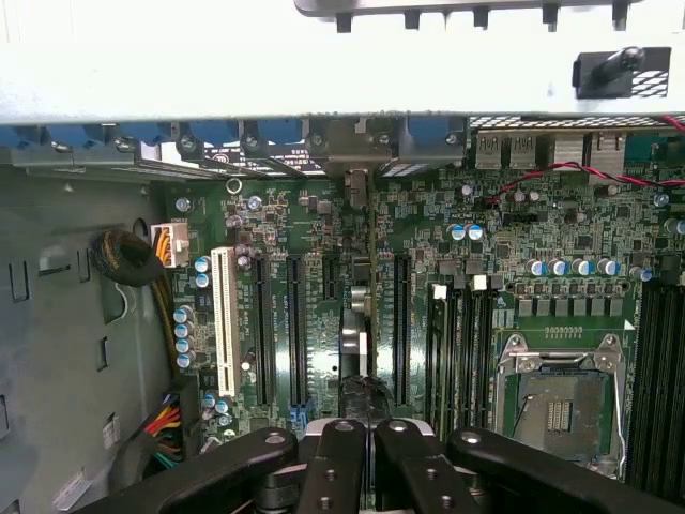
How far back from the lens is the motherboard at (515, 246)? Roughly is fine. approximately 9 in
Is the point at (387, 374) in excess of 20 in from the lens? no
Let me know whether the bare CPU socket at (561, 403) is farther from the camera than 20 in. no
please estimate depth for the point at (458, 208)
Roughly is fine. approximately 9 in
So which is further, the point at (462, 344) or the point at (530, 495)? the point at (462, 344)
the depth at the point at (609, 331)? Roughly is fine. approximately 10 in
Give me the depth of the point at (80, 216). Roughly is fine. approximately 7 in
